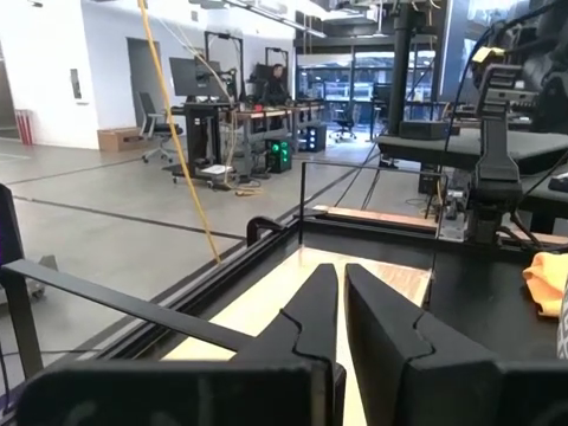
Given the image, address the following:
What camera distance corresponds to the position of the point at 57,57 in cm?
528.6

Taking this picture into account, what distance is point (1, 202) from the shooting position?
192.2 centimetres

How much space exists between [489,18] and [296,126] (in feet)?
12.972

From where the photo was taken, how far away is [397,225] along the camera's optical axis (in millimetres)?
751

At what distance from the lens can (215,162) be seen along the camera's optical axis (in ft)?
14.651

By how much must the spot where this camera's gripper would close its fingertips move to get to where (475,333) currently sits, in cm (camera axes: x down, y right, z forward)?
(12.2, 21.0, 32.9)

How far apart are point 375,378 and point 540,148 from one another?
46.02 inches

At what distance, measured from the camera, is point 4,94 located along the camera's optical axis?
219.34 inches

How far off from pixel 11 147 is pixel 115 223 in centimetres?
378.9

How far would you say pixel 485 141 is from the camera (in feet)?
2.171

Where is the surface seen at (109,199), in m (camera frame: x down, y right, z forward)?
(-0.126, -1.621, 3.655)

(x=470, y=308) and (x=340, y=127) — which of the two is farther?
(x=340, y=127)

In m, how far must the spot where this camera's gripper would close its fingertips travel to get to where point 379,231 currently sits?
0.631

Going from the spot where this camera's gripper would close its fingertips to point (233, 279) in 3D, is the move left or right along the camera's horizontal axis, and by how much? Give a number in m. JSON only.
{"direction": "left", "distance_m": 0.089}

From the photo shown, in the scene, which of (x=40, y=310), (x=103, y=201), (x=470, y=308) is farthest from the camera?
(x=103, y=201)

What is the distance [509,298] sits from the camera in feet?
1.668

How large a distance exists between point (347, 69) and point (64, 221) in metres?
3.731

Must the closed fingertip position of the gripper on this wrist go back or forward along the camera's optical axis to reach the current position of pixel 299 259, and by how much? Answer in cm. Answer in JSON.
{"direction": "forward", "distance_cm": 43.4}

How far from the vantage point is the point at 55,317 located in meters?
1.881

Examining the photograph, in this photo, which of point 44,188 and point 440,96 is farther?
point 44,188

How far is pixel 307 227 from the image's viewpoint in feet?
2.495

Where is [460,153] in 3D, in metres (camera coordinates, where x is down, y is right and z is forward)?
(-0.151, 0.448, 0.943)

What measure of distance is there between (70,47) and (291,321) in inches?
246.09

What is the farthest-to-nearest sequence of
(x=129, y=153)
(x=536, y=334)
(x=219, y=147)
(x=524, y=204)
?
(x=129, y=153), (x=219, y=147), (x=524, y=204), (x=536, y=334)

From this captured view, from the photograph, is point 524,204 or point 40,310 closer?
point 524,204

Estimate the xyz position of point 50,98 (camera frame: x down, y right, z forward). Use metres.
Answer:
(-1.593, -3.252, 5.505)

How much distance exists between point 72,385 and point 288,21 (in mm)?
5561
